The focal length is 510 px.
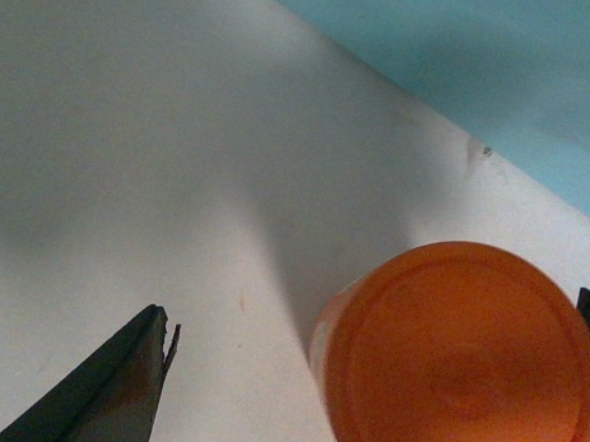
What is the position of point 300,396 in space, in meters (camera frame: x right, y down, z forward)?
(0.002, 0.054, 0.160)

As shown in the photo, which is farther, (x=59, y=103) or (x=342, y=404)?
(x=59, y=103)

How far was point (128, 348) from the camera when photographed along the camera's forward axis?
8.6 cm

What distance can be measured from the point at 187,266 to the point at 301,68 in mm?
80

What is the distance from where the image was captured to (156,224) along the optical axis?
0.166 metres

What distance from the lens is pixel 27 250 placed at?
0.161 metres

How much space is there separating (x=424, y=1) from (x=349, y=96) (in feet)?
0.180

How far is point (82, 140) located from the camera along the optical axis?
0.169 m

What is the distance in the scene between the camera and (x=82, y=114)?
0.171 metres

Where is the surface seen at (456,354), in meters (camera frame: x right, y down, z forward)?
(0.028, 0.023, 0.087)

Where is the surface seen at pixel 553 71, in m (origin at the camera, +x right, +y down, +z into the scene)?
(0.062, -0.036, 0.117)

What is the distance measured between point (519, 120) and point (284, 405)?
0.111 meters

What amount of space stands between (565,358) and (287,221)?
0.099 metres

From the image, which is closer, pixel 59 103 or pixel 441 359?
pixel 441 359

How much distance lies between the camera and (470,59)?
0.442ft

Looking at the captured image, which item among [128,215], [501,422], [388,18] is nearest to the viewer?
[501,422]

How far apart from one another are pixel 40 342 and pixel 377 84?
0.139m

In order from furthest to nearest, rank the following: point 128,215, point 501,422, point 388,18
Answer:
point 128,215 → point 388,18 → point 501,422

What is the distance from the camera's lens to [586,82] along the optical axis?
0.112m

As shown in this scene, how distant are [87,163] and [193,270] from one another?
50 mm

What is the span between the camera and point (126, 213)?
166mm

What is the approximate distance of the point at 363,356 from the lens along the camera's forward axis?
87 millimetres
